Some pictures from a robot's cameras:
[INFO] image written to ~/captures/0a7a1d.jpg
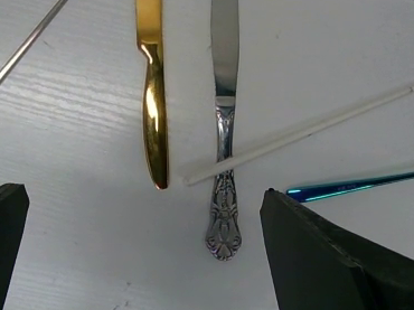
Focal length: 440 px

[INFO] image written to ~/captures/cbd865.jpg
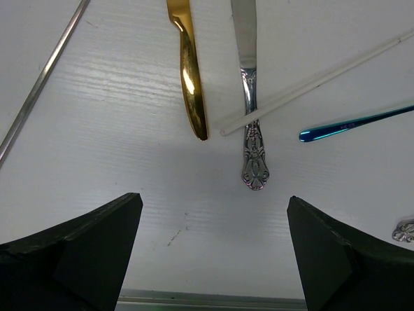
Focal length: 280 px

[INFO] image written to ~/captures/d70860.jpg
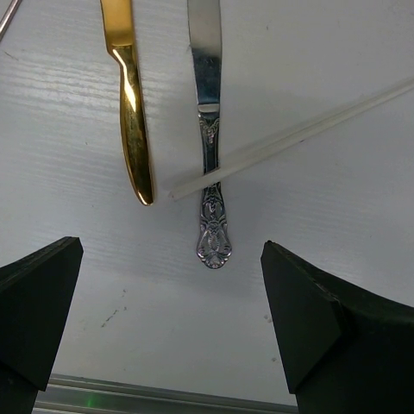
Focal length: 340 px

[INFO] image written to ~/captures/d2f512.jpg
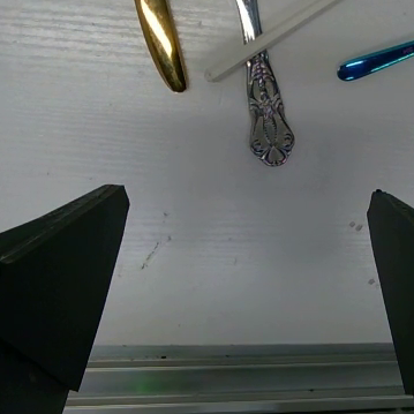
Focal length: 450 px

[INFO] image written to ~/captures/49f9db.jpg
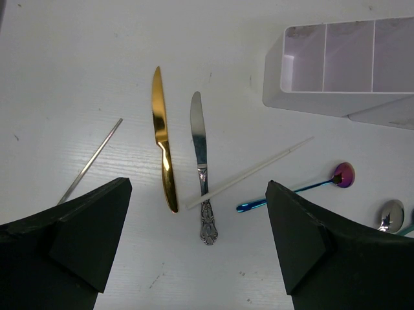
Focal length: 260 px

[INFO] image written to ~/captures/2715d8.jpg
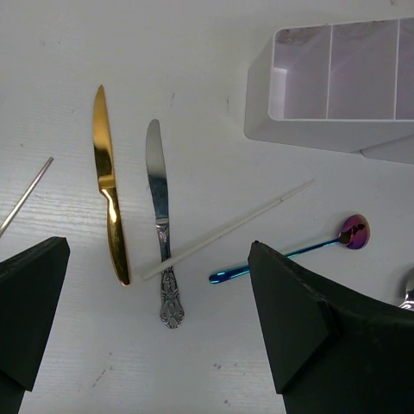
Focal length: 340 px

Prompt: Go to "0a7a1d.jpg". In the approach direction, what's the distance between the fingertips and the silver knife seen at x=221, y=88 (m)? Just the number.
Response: 0.156

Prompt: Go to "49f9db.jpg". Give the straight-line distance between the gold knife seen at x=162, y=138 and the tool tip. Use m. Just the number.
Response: 0.234

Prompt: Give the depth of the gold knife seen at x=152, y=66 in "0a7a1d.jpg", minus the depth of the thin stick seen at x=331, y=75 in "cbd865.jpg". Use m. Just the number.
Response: 0.066

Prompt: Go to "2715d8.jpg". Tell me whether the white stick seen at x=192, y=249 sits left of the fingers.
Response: no

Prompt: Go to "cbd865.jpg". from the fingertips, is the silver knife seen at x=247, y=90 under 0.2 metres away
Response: yes

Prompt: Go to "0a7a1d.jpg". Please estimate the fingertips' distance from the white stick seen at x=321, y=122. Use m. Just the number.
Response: 0.220

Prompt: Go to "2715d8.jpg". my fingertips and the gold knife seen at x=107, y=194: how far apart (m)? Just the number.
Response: 0.225

